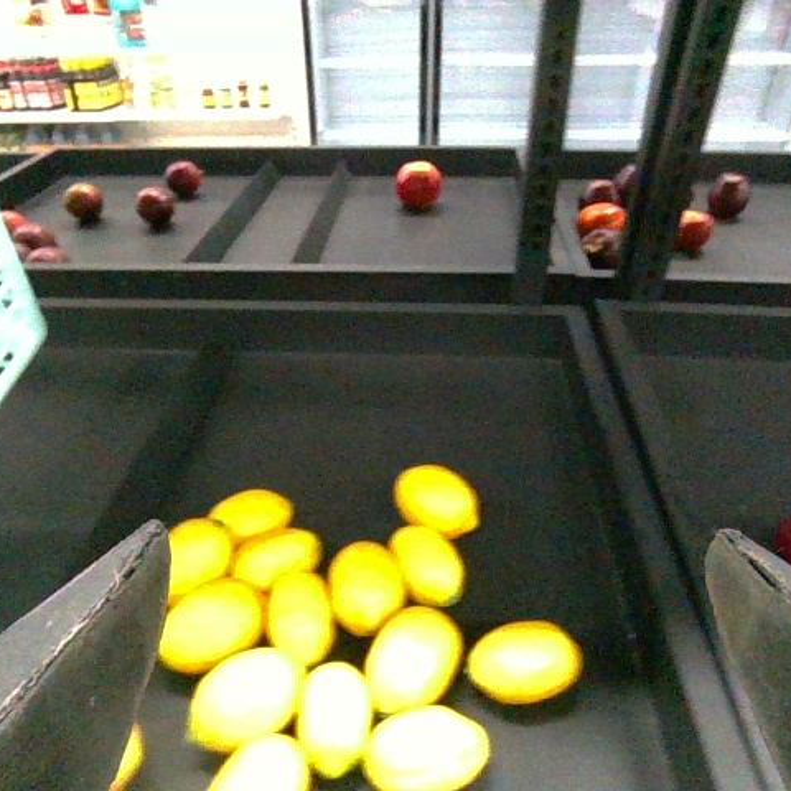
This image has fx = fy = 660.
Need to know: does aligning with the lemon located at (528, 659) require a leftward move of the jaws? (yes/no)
No
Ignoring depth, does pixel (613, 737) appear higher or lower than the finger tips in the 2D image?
Lower
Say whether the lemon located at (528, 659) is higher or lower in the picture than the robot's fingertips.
Lower
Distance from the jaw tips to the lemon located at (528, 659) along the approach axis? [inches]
9.9 inches
